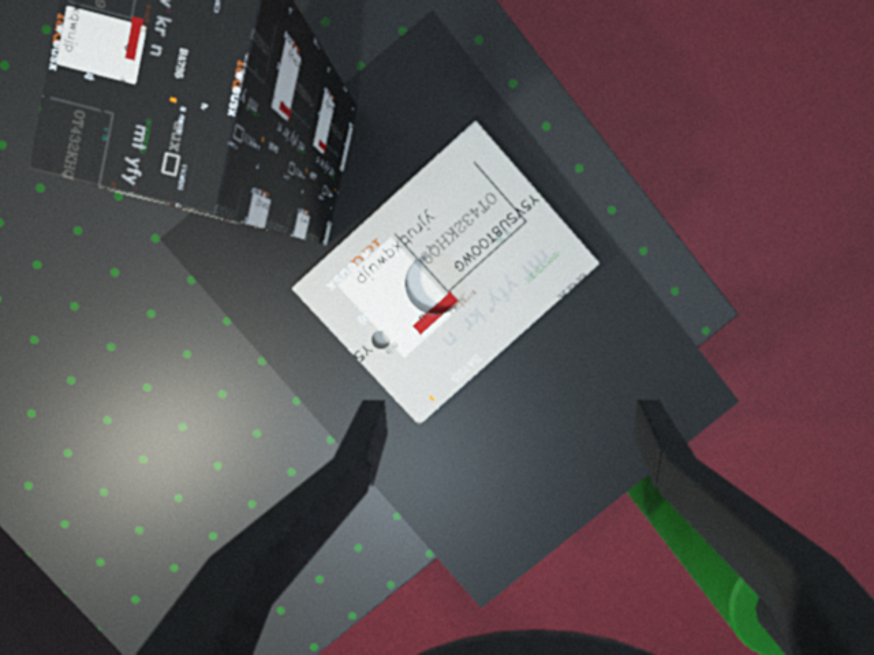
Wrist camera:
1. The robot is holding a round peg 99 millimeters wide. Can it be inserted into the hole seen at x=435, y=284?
No.
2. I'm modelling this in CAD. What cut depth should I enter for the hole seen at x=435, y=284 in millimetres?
12 millimeters.
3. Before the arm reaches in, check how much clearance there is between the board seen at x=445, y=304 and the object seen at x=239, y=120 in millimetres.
9 millimeters.
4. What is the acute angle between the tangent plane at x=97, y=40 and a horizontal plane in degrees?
0°.
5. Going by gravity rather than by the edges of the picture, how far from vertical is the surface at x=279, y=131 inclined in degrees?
0°.
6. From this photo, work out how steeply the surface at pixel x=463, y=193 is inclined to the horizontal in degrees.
0°.
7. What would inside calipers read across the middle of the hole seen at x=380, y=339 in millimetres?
15 millimeters.
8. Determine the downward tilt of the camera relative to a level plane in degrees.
85°.
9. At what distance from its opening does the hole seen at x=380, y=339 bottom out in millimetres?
9 millimeters.
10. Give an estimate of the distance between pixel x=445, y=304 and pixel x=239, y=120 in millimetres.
229 millimeters.
